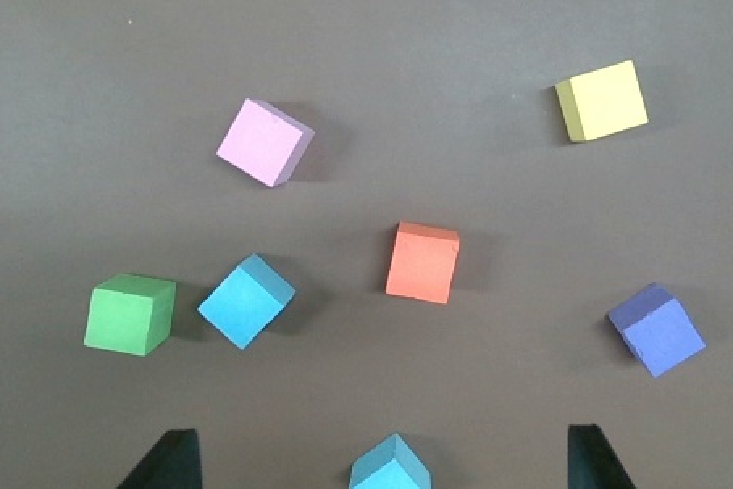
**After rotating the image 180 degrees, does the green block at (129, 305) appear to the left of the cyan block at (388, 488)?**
no

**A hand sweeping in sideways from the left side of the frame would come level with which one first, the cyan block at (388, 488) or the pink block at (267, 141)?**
the pink block

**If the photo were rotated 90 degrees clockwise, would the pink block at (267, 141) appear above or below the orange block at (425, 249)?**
above

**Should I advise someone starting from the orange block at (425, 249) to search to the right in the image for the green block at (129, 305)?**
no

